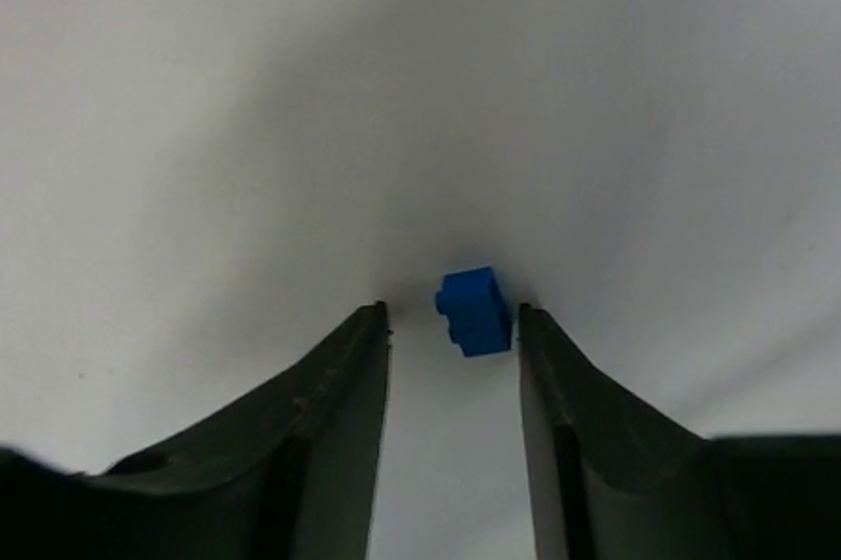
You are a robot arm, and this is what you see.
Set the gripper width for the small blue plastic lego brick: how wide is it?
1.2 centimetres
